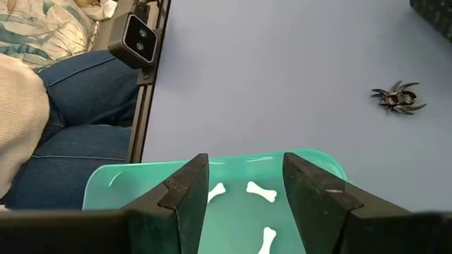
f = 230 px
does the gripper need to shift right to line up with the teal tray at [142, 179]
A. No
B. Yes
A
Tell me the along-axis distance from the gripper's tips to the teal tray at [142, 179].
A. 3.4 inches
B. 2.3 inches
A
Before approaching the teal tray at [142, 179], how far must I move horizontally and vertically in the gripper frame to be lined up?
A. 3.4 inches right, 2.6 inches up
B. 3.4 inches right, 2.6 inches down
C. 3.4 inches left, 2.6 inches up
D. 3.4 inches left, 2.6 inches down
D
